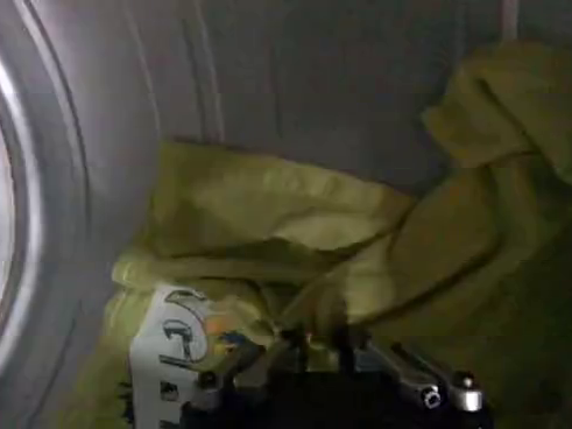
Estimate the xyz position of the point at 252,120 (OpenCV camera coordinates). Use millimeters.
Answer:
(-19, -55, 228)

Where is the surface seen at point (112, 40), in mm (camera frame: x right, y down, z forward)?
(-106, -107, 241)

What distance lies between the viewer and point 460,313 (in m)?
0.174

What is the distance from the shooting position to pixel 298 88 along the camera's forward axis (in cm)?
21.6

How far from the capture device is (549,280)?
17.1 cm

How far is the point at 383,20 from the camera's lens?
199mm

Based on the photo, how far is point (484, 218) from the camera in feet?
0.587

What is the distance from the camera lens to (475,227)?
179 millimetres

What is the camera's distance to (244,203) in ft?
0.700

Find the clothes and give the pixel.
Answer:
(395,246)

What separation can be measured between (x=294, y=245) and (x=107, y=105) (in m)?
0.155

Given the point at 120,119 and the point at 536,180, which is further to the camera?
the point at 120,119

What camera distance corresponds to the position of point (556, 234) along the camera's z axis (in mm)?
167

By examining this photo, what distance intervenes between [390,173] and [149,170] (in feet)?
0.509

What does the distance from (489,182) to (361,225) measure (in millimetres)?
65

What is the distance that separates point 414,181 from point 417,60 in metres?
0.063
